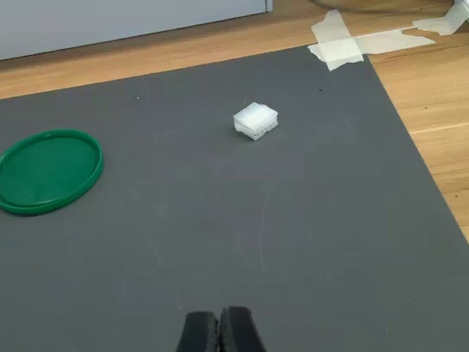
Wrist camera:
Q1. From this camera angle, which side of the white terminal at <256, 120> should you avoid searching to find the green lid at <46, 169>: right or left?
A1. Right

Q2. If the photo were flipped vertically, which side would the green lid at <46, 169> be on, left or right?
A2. Left

